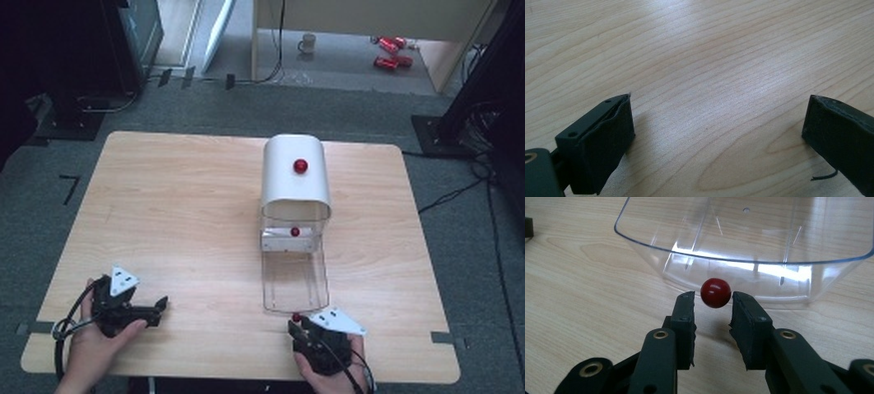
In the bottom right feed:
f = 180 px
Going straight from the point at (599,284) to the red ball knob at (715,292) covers 13.0 centimeters.
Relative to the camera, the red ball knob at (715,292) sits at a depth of 8.4 centimeters.
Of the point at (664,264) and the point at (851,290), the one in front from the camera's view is the point at (851,290).
